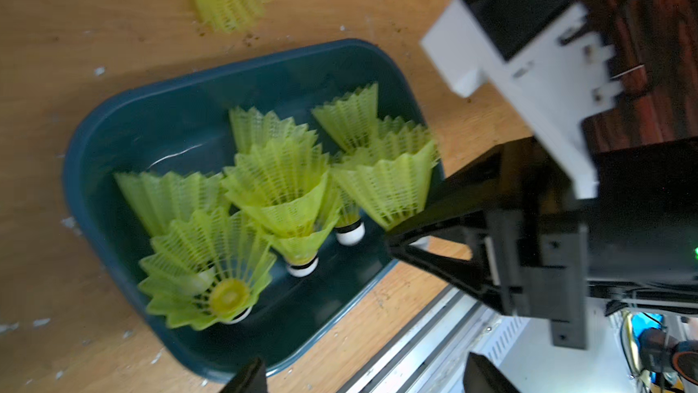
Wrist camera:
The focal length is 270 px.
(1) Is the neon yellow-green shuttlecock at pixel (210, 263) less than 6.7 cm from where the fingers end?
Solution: No.
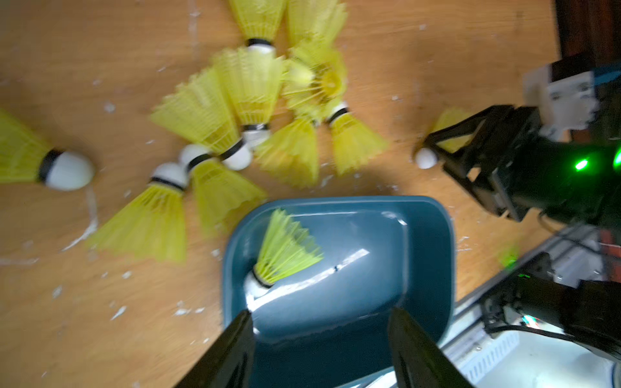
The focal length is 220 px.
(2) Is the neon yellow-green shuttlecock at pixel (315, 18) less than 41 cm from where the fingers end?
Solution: Yes.
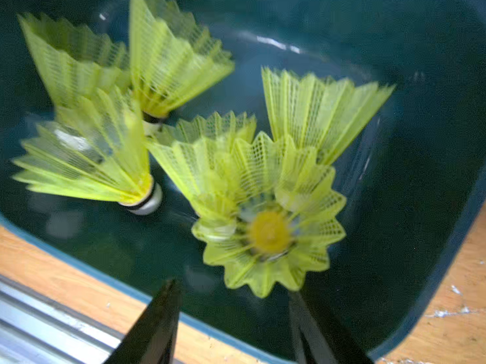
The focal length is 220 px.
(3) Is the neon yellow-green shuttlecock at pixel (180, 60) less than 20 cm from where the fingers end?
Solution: Yes.
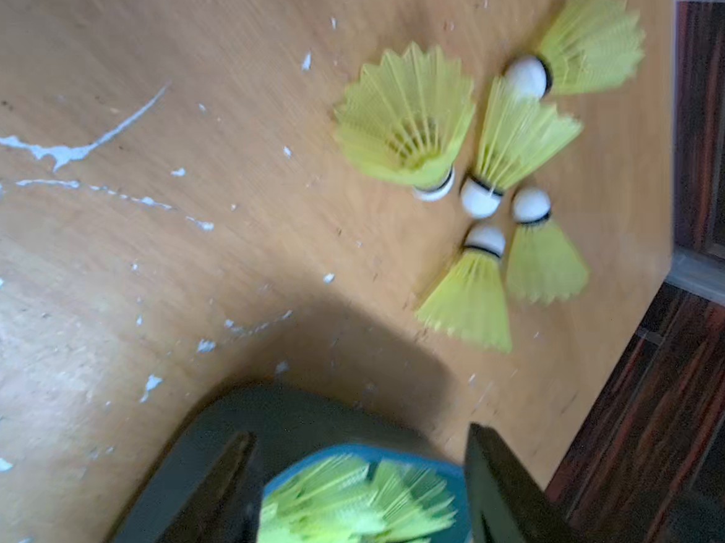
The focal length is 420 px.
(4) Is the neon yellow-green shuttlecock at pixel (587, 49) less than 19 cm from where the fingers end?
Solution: No.
